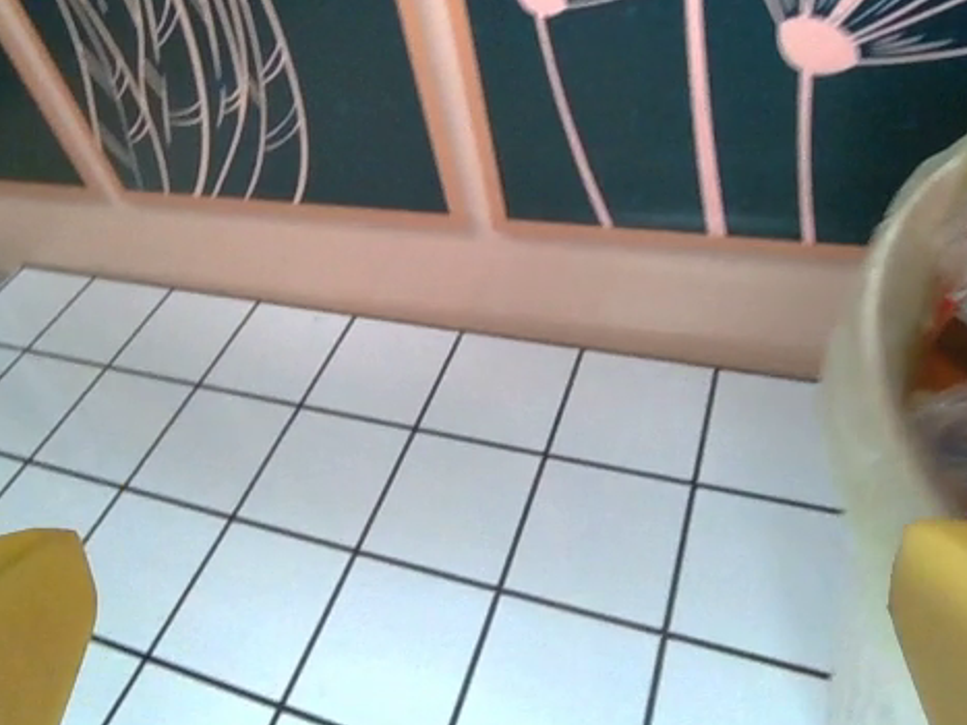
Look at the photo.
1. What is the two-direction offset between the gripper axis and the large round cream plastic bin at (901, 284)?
right 124 mm, then down 39 mm
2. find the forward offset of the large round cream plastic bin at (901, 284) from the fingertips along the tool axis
roughly 145 mm
